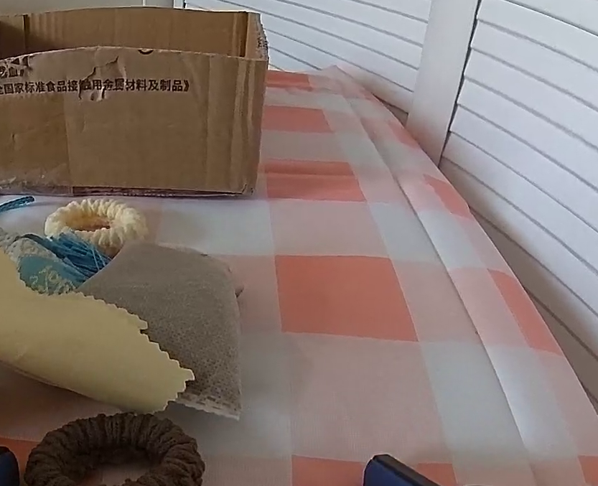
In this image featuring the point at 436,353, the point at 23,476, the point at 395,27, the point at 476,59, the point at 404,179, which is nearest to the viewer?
the point at 23,476

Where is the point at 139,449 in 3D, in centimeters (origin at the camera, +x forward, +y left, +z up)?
(13.5, 4.3, -5.7)

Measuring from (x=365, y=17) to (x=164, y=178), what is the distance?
397 mm

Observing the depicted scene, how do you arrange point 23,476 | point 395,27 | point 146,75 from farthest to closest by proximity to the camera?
point 395,27 → point 146,75 → point 23,476

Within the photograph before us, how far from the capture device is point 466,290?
248 mm

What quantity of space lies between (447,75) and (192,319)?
0.357 meters

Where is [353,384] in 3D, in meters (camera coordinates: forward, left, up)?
(0.185, -0.020, -0.049)

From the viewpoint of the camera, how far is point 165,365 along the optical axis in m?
0.146

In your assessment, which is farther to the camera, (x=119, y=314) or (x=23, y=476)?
(x=119, y=314)

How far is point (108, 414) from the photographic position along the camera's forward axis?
15.3 cm

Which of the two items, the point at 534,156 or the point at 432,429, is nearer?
the point at 432,429

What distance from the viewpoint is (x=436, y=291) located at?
0.797ft

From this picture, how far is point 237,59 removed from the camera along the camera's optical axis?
24.4 centimetres

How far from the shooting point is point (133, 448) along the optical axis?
135 millimetres

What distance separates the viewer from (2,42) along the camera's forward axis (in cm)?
43.2

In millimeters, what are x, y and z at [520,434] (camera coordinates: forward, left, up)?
(177, -84, -66)

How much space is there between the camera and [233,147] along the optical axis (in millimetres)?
268

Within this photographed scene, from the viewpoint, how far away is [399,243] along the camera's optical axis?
27.5 cm

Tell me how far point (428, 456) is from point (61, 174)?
0.222 meters

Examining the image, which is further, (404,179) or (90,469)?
(404,179)

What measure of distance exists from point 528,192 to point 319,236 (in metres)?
0.207

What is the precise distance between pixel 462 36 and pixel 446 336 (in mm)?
296
